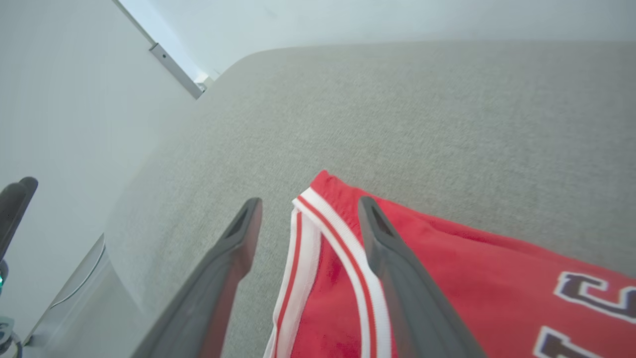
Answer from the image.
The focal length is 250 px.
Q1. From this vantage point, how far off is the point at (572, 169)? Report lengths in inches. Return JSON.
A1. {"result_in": 6.2}

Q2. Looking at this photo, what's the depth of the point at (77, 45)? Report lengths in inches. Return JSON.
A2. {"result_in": 28.4}

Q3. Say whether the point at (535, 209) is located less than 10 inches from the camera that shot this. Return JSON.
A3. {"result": true}

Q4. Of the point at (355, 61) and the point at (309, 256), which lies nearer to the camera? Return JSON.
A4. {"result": "point at (309, 256)"}

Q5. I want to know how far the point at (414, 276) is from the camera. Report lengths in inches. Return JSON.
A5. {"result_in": 2.6}

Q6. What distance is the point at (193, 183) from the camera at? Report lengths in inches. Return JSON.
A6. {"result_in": 13.4}

